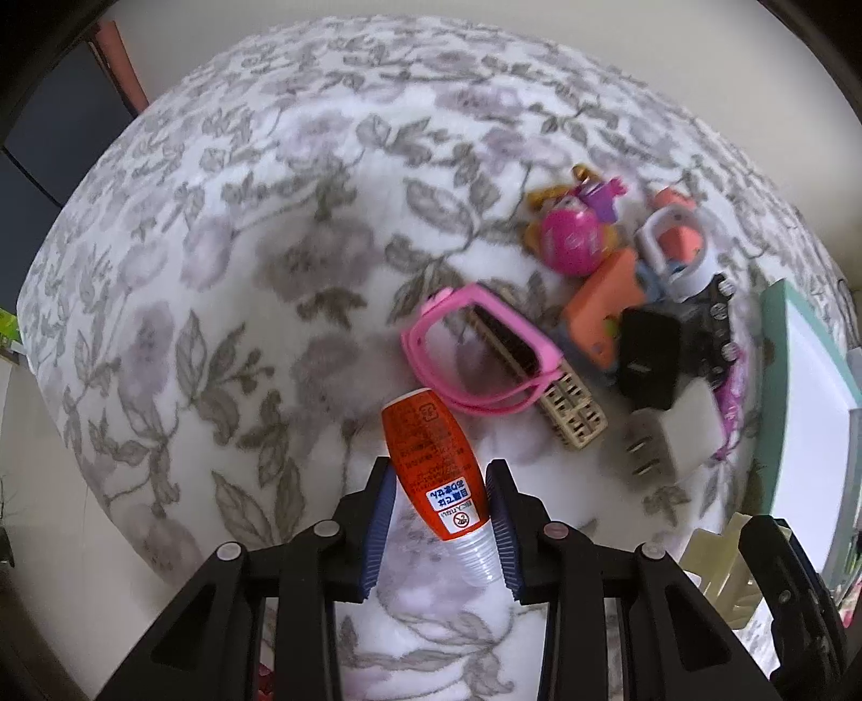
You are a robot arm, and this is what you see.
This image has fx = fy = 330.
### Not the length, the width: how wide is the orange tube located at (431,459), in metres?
Looks like 0.026 m.

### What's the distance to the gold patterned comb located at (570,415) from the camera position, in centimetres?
Around 13.3 cm.

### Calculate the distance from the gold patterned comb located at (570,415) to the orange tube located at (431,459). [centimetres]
It comes to 6.5 cm.

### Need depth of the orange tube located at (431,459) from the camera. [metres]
It's about 0.108 m away.

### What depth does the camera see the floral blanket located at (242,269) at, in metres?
Close to 0.161 m.

